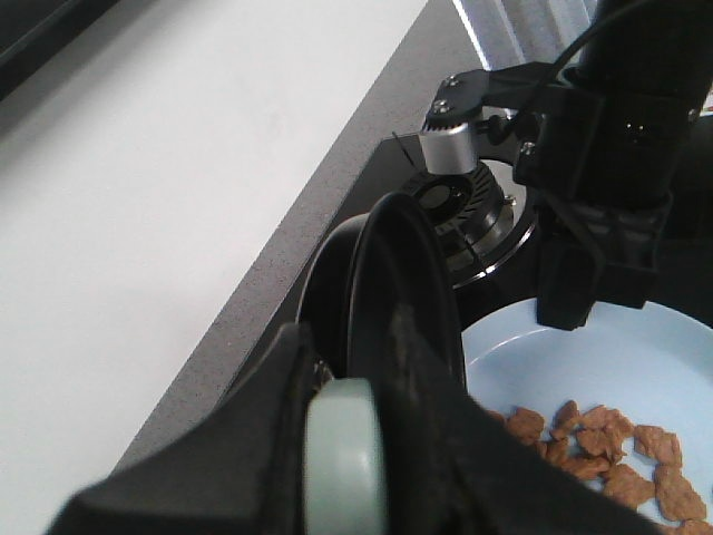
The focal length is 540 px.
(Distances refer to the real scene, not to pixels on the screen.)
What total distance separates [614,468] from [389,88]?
661 millimetres

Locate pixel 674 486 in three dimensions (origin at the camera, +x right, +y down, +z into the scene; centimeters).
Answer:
(16.5, 12.7, 28.6)

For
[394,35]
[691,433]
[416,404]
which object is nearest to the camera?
[416,404]

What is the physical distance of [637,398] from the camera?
31.3 cm

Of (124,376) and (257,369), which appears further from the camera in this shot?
(124,376)

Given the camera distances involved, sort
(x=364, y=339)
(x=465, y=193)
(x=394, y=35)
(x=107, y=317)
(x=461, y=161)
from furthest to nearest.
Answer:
(x=394, y=35)
(x=107, y=317)
(x=465, y=193)
(x=461, y=161)
(x=364, y=339)

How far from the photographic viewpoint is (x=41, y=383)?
50.5 centimetres

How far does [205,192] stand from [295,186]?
0.143 m

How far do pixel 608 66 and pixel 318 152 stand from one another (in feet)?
1.859

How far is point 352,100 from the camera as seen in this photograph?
837mm

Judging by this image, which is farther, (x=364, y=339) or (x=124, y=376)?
(x=124, y=376)

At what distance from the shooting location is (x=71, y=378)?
525mm

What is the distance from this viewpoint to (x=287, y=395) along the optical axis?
0.089 meters

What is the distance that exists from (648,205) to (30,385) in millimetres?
515

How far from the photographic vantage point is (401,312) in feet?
0.422

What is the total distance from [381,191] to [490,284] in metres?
0.239

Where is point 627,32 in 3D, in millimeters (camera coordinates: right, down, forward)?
(109, -84, 221)

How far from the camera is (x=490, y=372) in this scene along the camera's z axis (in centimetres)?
34.0

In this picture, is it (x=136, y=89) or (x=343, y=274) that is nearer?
(x=343, y=274)

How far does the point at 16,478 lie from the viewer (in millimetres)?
489

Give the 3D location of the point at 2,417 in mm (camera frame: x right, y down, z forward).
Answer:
(-310, 153, 481)

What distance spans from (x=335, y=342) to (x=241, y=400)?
0.214 feet

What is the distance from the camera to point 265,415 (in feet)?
0.263
